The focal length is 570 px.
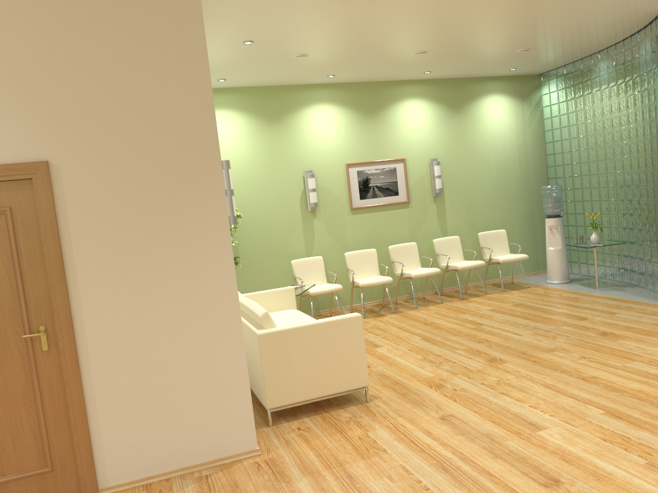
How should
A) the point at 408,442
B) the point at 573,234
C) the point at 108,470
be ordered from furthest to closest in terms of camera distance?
1. the point at 573,234
2. the point at 408,442
3. the point at 108,470

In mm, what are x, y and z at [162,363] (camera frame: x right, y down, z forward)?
(-1081, 759, 3708)

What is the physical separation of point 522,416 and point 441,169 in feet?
18.0

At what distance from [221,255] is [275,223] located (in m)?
4.34

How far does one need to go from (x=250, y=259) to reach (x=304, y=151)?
1.73 meters

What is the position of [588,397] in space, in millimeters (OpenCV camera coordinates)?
(1961, 1140, 4311)

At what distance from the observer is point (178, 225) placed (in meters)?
3.70

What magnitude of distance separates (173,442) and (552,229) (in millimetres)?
6855

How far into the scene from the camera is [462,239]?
30.1 ft

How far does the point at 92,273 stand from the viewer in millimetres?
3539

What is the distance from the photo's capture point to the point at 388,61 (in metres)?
7.34

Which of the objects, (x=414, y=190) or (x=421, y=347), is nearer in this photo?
(x=421, y=347)

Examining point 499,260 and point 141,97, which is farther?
point 499,260

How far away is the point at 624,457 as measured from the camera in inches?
133

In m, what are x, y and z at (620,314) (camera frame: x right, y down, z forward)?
(3.35, 0.79, 6.55)

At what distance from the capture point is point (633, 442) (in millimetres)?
3535

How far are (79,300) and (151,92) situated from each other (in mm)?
1375

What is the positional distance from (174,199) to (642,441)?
3.31 meters

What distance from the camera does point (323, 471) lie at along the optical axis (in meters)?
3.61

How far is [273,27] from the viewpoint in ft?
17.5

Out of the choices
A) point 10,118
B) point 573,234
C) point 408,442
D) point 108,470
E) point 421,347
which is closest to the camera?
point 10,118

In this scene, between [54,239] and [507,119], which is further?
[507,119]

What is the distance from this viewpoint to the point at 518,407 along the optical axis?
4263mm
